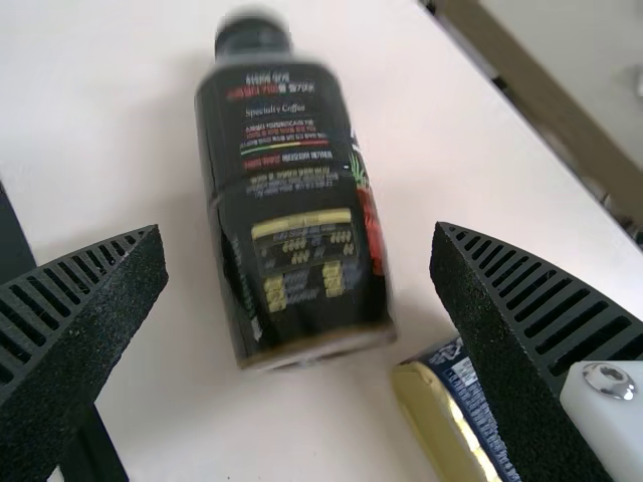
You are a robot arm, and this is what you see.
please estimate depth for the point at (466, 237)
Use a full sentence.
The camera is separated from the point at (466, 237) by 102 millimeters.
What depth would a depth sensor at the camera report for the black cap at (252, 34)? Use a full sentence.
The black cap at (252, 34) lies at roughly 184 millimeters from the camera.
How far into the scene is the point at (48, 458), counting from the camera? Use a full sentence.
The depth of the point at (48, 458) is 70 millimeters.
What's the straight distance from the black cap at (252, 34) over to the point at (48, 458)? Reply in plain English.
Straight-line distance, the black cap at (252, 34) to the point at (48, 458): 178 millimeters.
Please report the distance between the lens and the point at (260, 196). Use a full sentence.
In camera coordinates, the point at (260, 196) has a depth of 138 millimeters.
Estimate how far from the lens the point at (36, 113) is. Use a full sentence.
From the viewpoint of this photo, the point at (36, 113) is 210 millimeters away.
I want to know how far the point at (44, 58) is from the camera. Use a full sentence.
The estimated depth of the point at (44, 58) from the camera is 224 millimeters.
